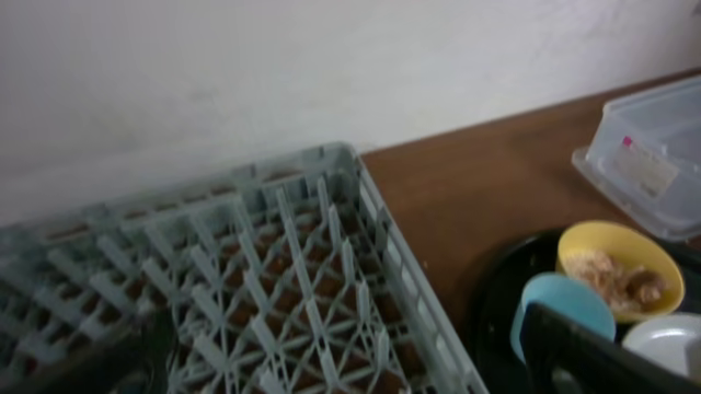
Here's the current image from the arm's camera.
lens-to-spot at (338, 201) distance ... 53.7 centimetres
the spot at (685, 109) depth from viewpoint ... 58.9 centimetres
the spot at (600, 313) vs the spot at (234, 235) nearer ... The spot at (600, 313)
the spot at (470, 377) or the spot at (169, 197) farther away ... The spot at (169, 197)
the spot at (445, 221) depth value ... 51.7 centimetres
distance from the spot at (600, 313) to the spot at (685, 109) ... 49.0 centimetres
